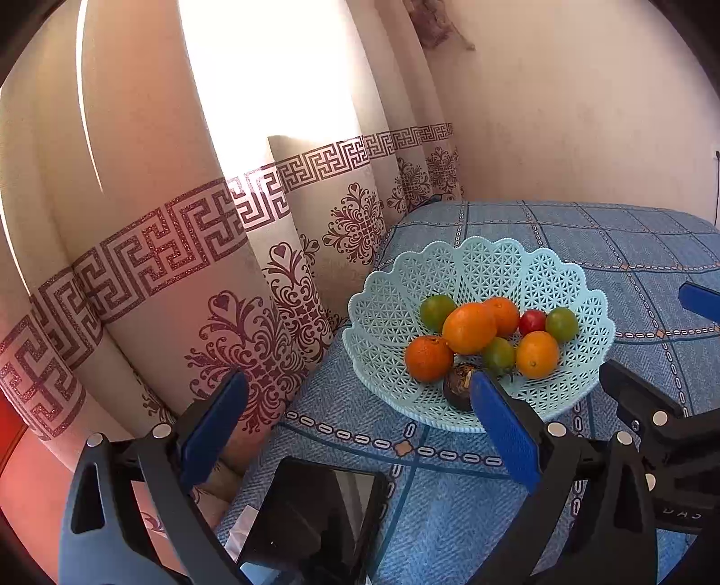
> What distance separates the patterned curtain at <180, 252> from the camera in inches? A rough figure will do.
Looks like 6 inches.
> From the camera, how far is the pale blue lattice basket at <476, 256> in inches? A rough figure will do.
The pale blue lattice basket at <476, 256> sits about 11 inches away.
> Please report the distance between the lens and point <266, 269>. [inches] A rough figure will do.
It's 10 inches away.
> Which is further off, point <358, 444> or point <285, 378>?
That's point <285, 378>.
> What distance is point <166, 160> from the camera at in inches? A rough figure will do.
5 inches.
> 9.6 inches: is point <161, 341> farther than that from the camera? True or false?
False.
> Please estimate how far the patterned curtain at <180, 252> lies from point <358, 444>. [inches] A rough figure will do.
Roughly 7 inches in a straight line.
